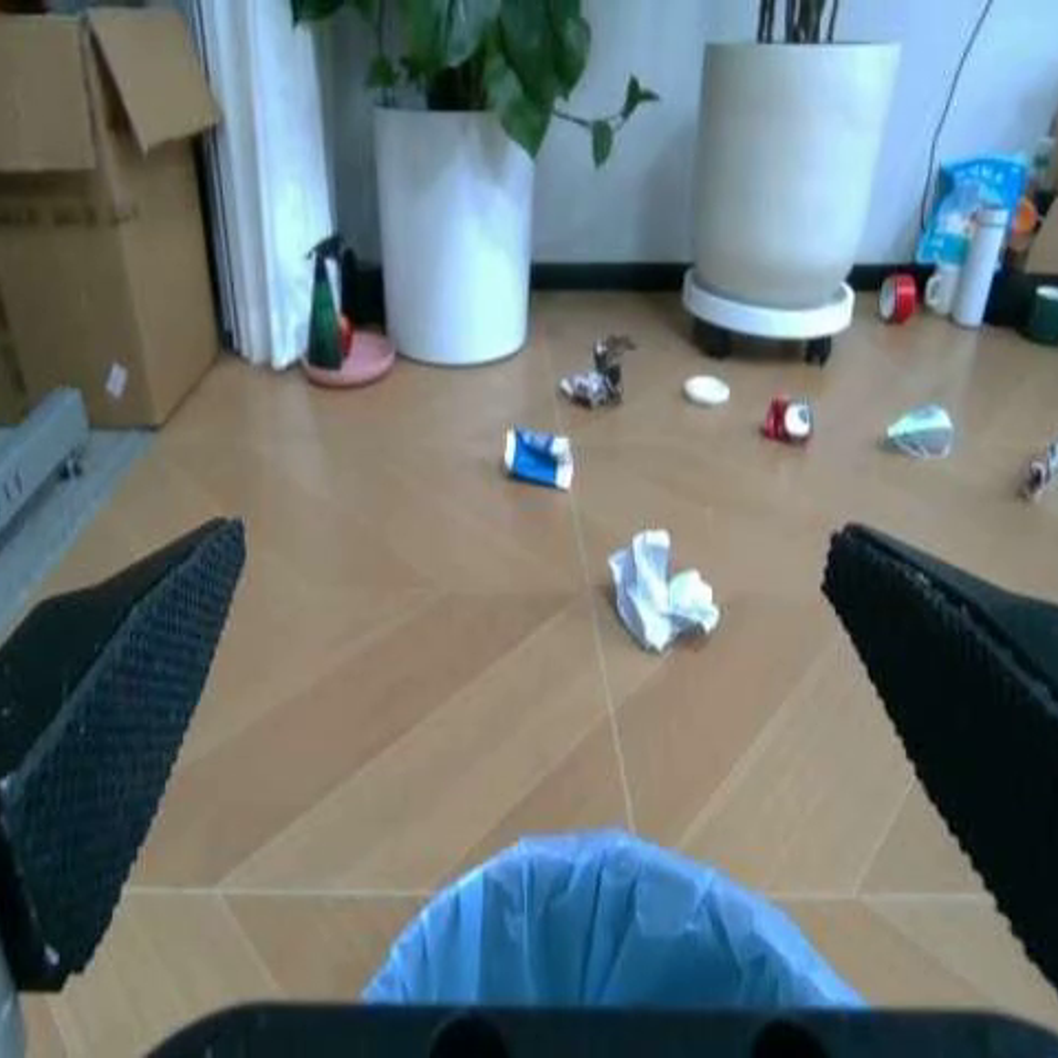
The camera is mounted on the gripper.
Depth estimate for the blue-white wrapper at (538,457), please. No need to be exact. 48 in
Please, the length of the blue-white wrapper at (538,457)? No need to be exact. 5 in
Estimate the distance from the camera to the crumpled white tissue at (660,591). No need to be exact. 36 in
